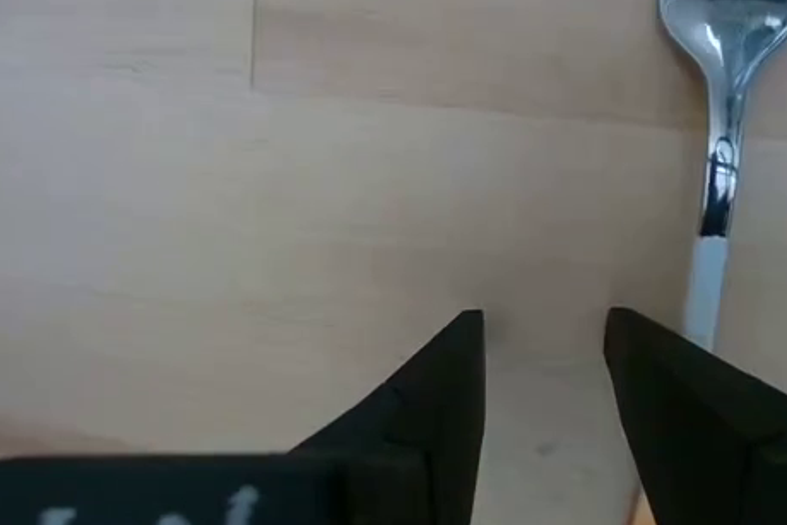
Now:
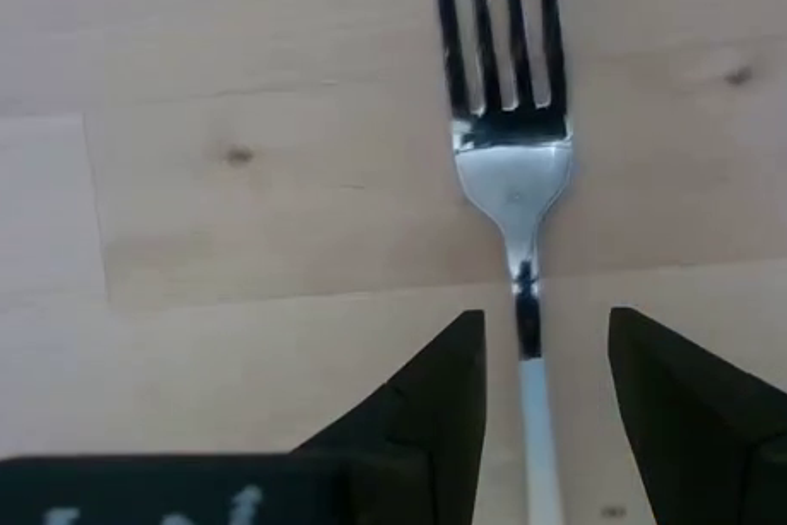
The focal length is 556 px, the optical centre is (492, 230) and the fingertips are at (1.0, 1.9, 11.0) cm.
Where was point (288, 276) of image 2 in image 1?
[459, 85]
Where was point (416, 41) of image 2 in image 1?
out of view
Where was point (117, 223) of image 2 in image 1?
out of view
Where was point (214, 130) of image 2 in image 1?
out of view
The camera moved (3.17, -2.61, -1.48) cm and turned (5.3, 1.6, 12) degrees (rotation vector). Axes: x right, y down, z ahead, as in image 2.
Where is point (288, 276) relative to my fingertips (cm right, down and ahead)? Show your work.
In image 1: (459, 85)
Lens distortion: small
Corrected for the turn = (459, 85) rotated by (-5.3, -1.6, -12) degrees = (421, 149)
Disparity in x = 421 - 288 = 133 px
Pixels from centre = 421 - 492 = -71 px
Depth = (focal length * move right - pixels from centre * move ahead) / disparity = (556 * 3.17 - (-71) * (-1.48)) / 133 = (1762.52 - 105.08) / 133 = 1657.44 / 133 = 12.5 cm
Right of the camera = (x - centre x) * depth / focal length = (288 - 492) * 12.5 / 556 = -4.6 cm
Down from the camera = (y - centre y) * depth / focal length = (276 - 230) * 12.5 / 556 = 1.0 cm
From the fingertips = (right, down, depth) - fingertips = (-4.6, 1.0, 12.5) - (1.0, 1.9, 11.0) = (-5.6, -0.9, 1.5) cm
Would the fingertips close on that exact spot? no
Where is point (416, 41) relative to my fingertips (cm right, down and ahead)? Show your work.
In image 1: out of view, so can't triangulate
Depth ~ 11.7 cm
Right of the camera = (x - centre x) * depth / focal length = (416 - 492) * 11.7 / 556 = -1.6 cm
Down from the camera = (y - centre y) * depth / focal length = (41 - 230) * 11.7 / 556 = -4.0 cm
From the fingertips = (right, down, depth) - fingertips = (-1.6, -4.0, 11.7) - (1.0, 1.9, 11.0) = (-2.6, -5.9, 0.7) cm
Would the fingertips close on that exact spot? no
